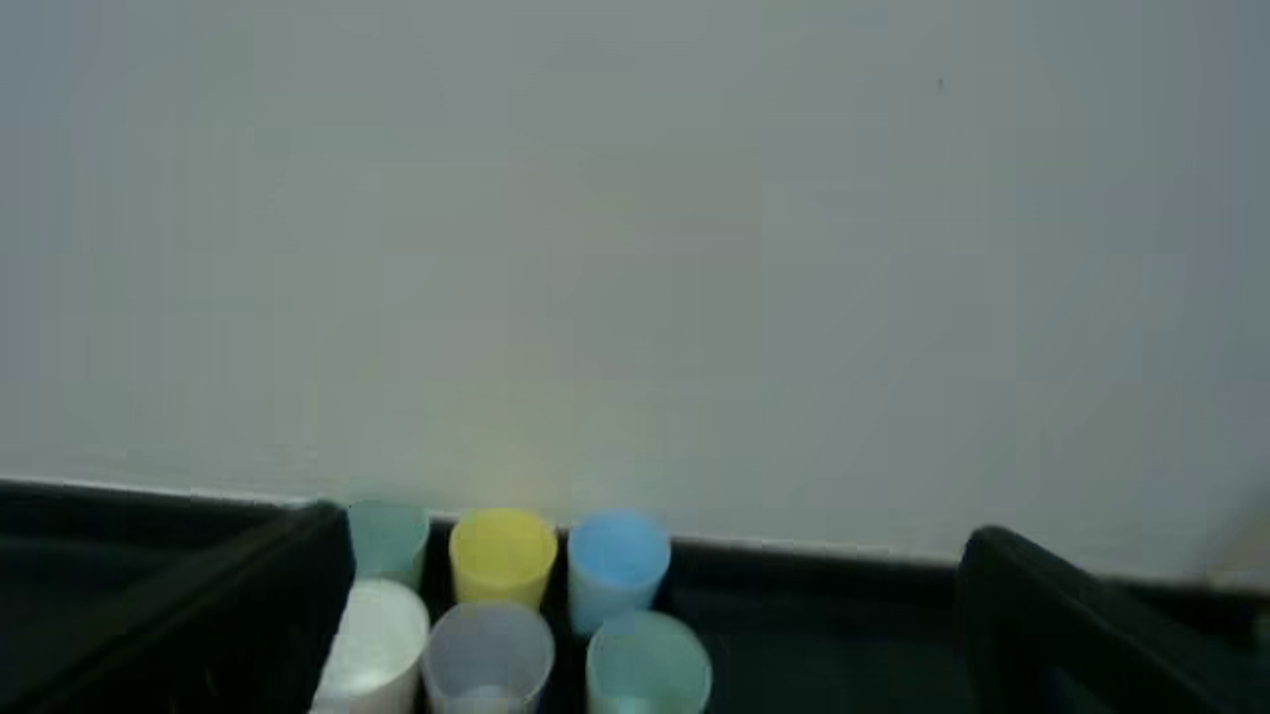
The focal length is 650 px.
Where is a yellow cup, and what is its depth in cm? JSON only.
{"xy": [505, 546], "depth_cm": 49.5}
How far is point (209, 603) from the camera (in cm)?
7.2
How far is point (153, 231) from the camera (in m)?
0.421
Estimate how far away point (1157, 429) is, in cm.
51.8
